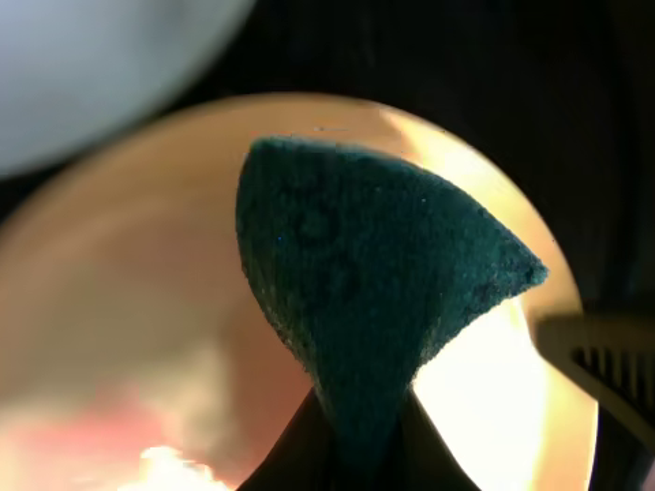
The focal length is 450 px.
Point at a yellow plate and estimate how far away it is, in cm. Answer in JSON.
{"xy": [104, 353], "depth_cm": 11.2}
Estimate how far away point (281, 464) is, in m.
0.063
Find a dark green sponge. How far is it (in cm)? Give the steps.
Position in the image: (382, 259)
Edges: (239, 182), (434, 355)
Apparent size = sqrt((434 - 239)^2 + (355 - 182)^2) = 261 px
Physical size ≈ 4.6 cm
Depth = focal length * physical size / apparent size = 450 * 4.6 / 261 = 7.9 cm
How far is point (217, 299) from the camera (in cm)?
11.5
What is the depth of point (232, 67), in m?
0.130
